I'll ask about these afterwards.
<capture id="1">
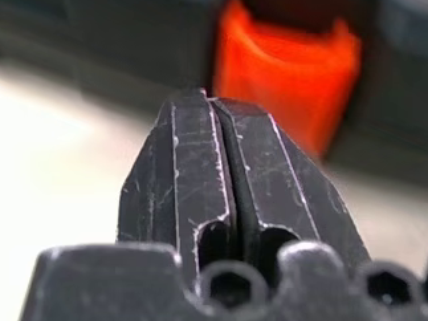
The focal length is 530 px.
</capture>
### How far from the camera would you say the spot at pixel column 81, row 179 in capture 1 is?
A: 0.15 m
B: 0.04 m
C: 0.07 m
A

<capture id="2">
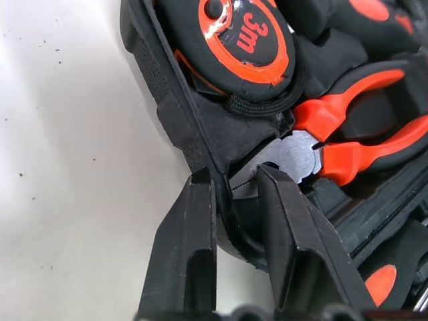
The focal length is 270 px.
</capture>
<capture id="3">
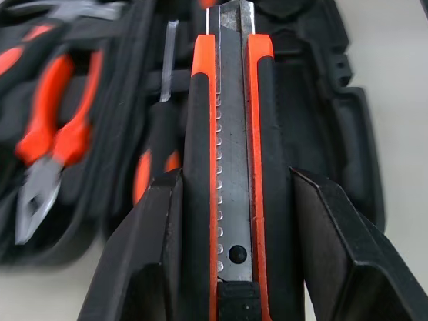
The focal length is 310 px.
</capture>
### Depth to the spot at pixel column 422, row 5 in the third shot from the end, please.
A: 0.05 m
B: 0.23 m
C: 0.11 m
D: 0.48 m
C

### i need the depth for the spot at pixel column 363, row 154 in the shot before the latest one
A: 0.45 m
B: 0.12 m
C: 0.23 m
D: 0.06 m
B

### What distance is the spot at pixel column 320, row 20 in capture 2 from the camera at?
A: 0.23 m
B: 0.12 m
B

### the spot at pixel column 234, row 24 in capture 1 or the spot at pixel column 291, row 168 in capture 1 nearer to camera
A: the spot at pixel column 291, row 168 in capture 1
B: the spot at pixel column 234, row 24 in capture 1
A

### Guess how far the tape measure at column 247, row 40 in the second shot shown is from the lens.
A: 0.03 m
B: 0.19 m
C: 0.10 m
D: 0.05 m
C

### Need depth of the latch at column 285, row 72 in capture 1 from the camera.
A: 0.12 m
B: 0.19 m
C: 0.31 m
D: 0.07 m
A

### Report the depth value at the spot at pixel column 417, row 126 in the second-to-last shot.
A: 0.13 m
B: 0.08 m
A

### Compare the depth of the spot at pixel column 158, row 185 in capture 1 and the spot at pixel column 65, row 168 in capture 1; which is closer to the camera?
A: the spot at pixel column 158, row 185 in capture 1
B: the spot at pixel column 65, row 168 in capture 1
A

